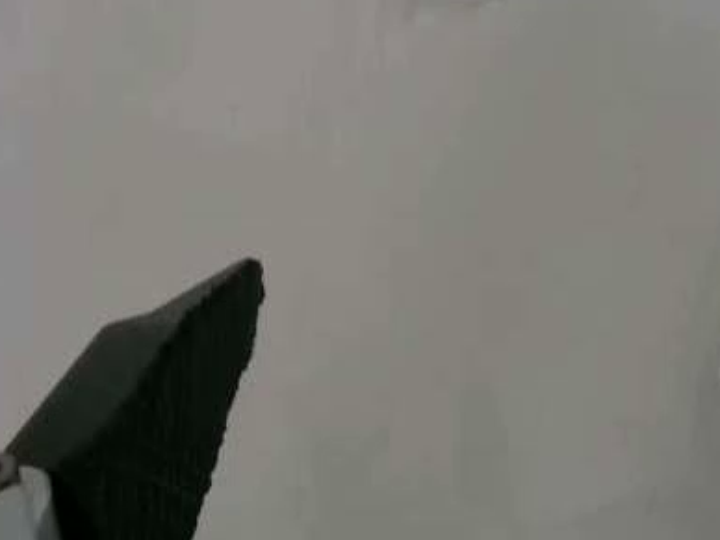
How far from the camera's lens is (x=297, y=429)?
1.381ft

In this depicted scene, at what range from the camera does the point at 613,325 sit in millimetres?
384

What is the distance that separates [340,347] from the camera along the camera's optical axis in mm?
406

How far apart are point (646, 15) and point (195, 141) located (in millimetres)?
282

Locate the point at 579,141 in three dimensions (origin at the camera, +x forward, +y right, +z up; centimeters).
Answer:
(36.3, 13.8, 6.0)

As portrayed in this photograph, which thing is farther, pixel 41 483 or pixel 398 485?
pixel 398 485

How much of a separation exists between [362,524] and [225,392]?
1.121 ft

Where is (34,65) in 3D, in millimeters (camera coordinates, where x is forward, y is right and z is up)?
(390, -192, 91)

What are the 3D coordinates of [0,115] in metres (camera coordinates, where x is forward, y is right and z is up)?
(0.399, -0.216, 0.070)

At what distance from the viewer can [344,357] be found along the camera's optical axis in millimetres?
407

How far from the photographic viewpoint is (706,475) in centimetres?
39.7

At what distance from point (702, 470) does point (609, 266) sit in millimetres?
137

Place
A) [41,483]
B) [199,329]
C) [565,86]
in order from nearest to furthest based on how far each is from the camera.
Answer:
[41,483]
[199,329]
[565,86]

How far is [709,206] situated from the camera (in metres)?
0.361

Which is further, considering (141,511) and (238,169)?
(238,169)

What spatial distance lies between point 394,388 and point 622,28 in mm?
226

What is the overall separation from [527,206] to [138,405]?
0.322 meters

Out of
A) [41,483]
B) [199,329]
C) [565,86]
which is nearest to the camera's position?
[41,483]

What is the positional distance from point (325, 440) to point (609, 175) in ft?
0.760

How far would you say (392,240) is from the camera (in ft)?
1.274

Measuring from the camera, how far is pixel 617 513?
41.0cm

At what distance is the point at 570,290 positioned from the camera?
15.04 inches

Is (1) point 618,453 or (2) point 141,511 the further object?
(1) point 618,453
